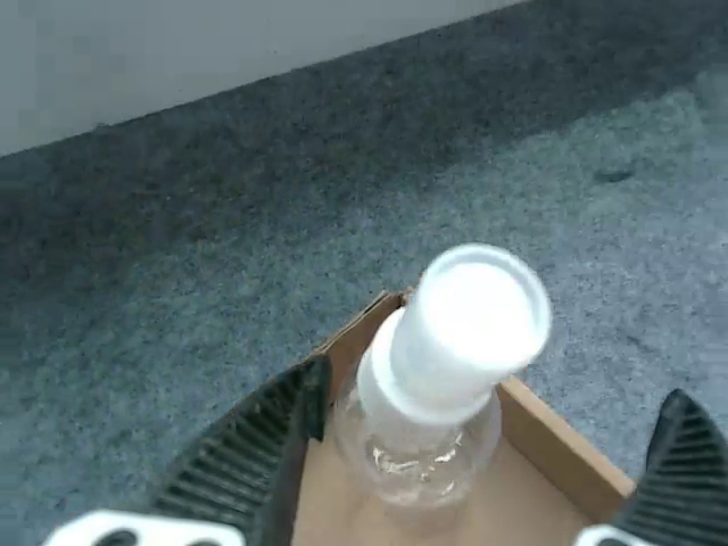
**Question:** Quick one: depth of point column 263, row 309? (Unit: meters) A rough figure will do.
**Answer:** 0.23

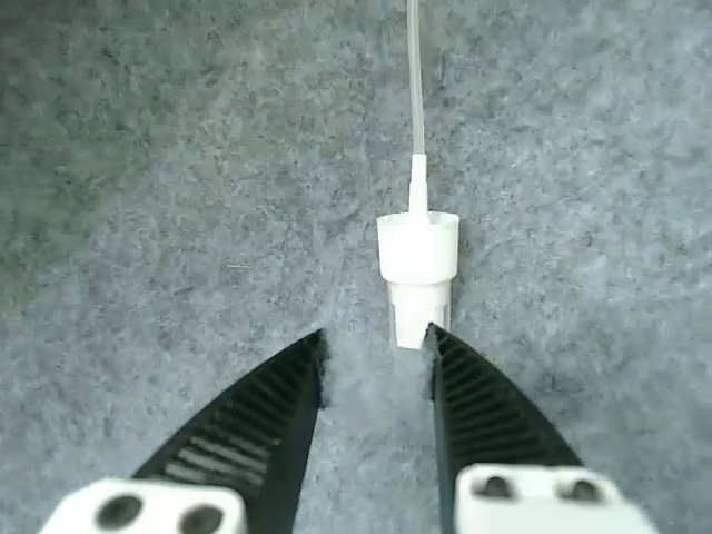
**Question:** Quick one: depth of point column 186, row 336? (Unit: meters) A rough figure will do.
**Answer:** 0.17

